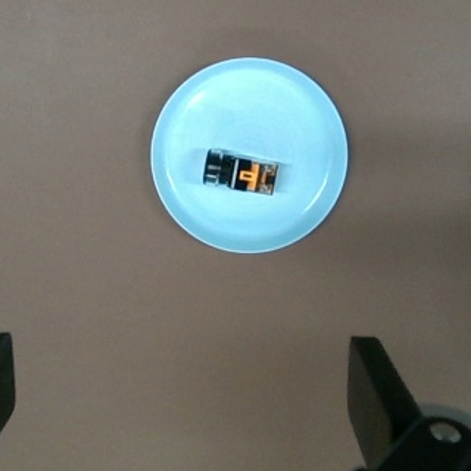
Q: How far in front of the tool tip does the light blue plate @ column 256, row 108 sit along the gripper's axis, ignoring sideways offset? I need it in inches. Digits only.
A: 15.5
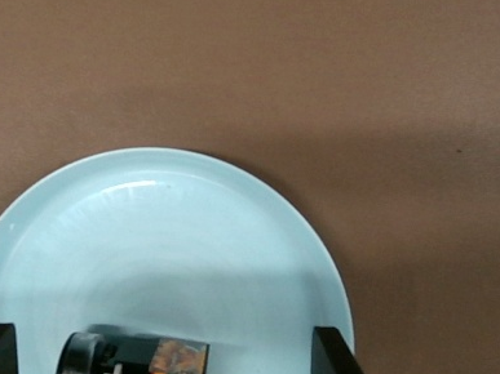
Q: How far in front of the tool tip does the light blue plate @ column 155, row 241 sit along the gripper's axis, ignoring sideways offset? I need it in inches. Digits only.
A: 3.3
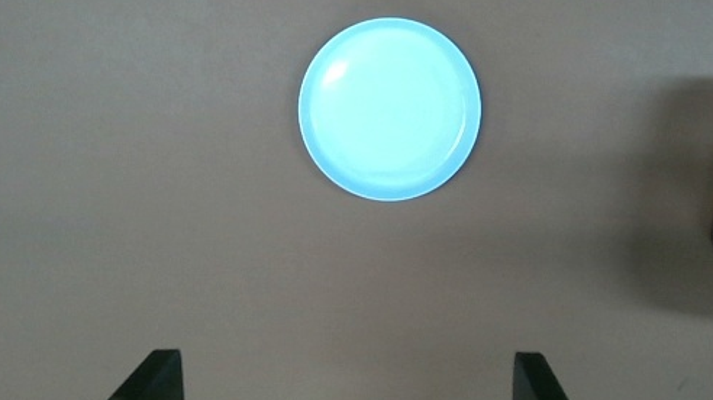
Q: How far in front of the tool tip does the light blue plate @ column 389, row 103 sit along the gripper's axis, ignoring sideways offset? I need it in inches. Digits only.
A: 17.0
